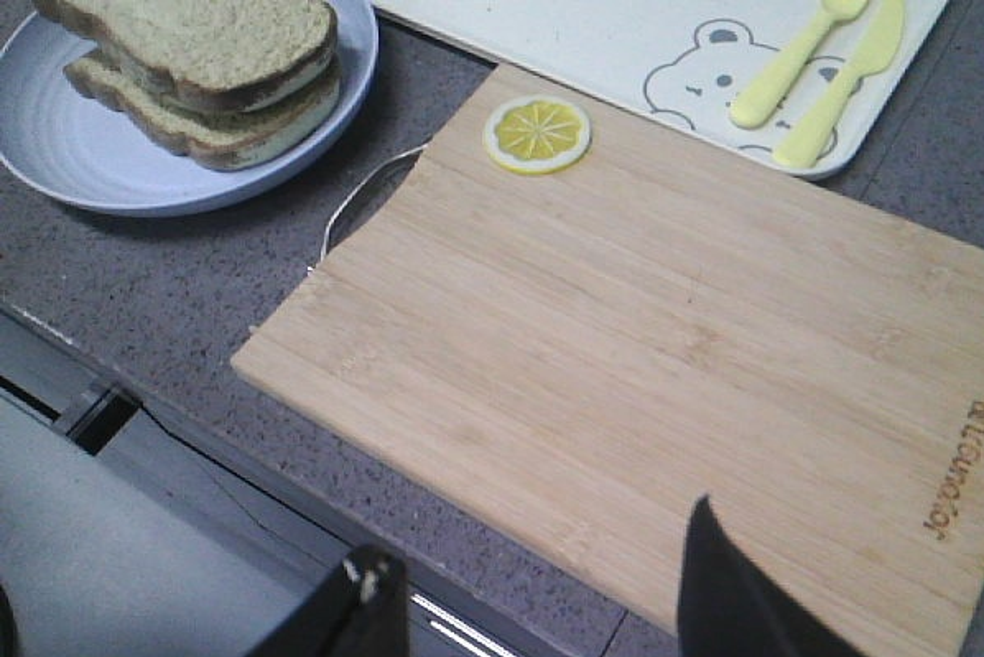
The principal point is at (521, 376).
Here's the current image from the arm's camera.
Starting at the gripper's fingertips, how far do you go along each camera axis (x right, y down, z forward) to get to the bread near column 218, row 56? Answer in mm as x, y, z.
(-163, -200, 315)

